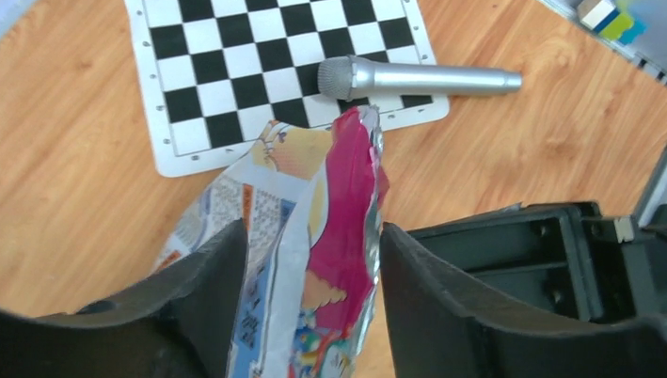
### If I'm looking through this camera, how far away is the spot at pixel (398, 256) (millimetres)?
121 millimetres

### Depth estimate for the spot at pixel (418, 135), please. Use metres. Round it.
0.47 metres

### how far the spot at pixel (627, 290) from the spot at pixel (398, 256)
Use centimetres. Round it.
12 centimetres

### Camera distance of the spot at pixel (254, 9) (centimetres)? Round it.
46 centimetres

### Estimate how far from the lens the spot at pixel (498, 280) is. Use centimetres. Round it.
19 centimetres

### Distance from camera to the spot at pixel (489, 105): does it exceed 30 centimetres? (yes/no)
Yes

